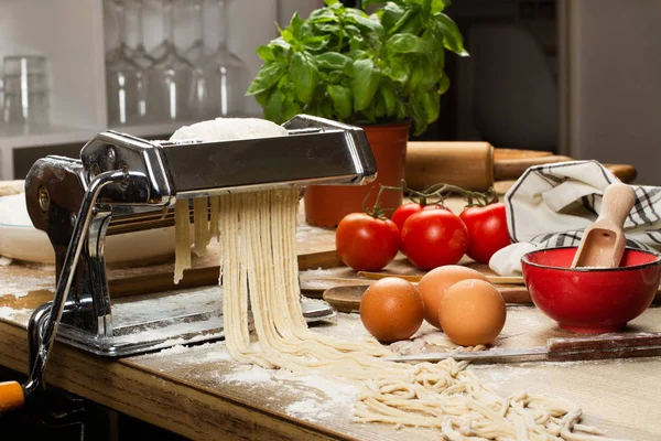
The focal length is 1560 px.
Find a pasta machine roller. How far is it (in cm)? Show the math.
Pixel: (149, 201)
Edges: (30, 323), (334, 121)
Apparent size = √((334 − 30)² + (323 − 121)²) = 365 px
Real size ≈ 30.1 cm
Depth = focal length × real size / apparent size = 1560 × 30.1 / 365 = 128.6 cm
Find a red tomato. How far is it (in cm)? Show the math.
Pixel: (434, 238)
Edges: (402, 241), (467, 235)
Apparent size = √((467 − 402)² + (241 − 235)²) = 65 px
Real size ≈ 6.4 cm
Depth = focal length × real size / apparent size = 1560 × 6.4 / 65 = 153.6 cm
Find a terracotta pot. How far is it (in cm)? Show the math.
Pixel: (354, 196)
Edges: (311, 224), (409, 127)
Apparent size = √((409 − 311)² + (224 − 127)²) = 138 px
Real size ≈ 15.3 cm
Depth = focal length × real size / apparent size = 1560 × 15.3 / 138 = 173.0 cm
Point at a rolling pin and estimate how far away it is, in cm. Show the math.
Pixel: (479, 163)
Edges: (407, 163), (634, 168)
Apparent size = √((634 − 407)² + (168 − 163)²) = 227 px
Real size ≈ 28.3 cm
Depth = focal length × real size / apparent size = 1560 × 28.3 / 227 = 194.5 cm
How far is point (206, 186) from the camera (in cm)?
123.6
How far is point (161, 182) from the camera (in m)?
1.212
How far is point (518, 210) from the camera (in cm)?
157.0
